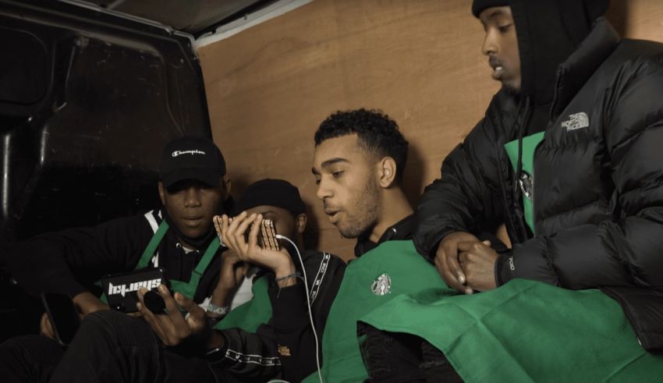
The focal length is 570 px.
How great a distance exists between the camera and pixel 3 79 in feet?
5.10

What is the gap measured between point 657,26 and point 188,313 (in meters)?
1.12

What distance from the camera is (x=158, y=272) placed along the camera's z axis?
141cm

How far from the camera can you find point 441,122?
147cm

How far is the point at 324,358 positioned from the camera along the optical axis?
107cm

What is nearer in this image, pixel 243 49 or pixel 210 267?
pixel 210 267

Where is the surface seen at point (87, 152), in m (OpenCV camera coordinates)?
(-0.74, -0.12, 1.71)

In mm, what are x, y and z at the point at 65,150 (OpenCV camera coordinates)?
(-781, -119, 1665)

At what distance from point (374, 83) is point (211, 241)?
0.64 meters

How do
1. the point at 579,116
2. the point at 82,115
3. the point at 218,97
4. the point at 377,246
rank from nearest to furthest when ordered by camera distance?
1. the point at 579,116
2. the point at 377,246
3. the point at 82,115
4. the point at 218,97

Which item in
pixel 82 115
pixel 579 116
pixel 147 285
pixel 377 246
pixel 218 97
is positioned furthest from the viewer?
pixel 218 97

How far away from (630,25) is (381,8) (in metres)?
0.65

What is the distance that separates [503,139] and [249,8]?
1117mm

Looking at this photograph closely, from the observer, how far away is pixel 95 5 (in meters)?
1.82

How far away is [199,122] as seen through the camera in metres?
2.03

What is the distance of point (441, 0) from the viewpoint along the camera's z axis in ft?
4.77

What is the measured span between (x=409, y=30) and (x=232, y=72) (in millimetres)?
728

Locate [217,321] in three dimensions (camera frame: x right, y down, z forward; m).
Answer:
(-0.29, 0.33, 1.42)

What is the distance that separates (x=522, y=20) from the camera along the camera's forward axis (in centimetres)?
106

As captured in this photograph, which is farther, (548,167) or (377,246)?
(377,246)

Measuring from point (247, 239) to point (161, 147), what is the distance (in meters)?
0.76

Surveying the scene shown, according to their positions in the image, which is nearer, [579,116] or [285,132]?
[579,116]

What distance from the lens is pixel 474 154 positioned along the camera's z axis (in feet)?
4.02
